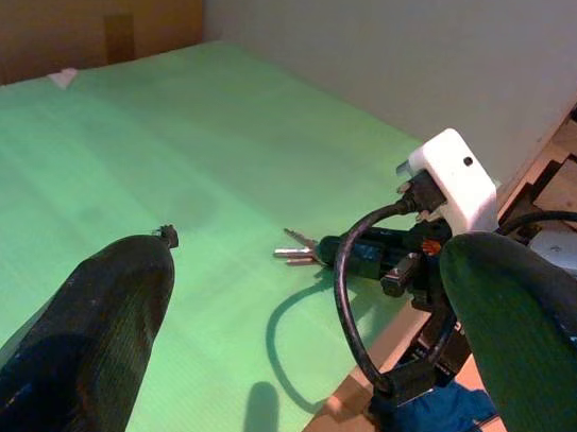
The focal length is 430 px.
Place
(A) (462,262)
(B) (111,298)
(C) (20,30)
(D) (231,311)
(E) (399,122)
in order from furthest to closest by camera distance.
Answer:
(E) (399,122), (C) (20,30), (D) (231,311), (A) (462,262), (B) (111,298)

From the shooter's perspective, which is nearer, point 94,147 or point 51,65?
point 94,147

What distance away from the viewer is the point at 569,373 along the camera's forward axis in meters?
0.064

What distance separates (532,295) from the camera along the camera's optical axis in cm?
7.3

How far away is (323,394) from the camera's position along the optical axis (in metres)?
0.275

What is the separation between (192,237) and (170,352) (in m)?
0.104

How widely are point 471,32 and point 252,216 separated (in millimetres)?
326

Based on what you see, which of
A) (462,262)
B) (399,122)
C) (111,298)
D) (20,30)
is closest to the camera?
(111,298)

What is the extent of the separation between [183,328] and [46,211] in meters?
0.153

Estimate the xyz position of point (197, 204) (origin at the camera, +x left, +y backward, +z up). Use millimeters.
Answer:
(81, -379, 10)

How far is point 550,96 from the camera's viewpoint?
0.467 metres

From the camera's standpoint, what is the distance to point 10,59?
1.572 feet

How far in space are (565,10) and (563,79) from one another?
0.220 ft

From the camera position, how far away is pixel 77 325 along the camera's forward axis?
2.40 inches

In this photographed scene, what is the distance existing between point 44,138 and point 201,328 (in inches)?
10.12

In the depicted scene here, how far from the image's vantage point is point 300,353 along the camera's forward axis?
0.961 ft

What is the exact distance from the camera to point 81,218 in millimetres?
336

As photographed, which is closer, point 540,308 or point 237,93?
point 540,308

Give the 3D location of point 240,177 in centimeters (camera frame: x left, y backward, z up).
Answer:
(4.7, -42.2, 3.7)

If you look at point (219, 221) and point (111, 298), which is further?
point (219, 221)

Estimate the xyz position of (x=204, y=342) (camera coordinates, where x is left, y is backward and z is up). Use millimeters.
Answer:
(55, -280, -83)

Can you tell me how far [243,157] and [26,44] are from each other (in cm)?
29.4

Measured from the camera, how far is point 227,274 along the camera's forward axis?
0.328 metres
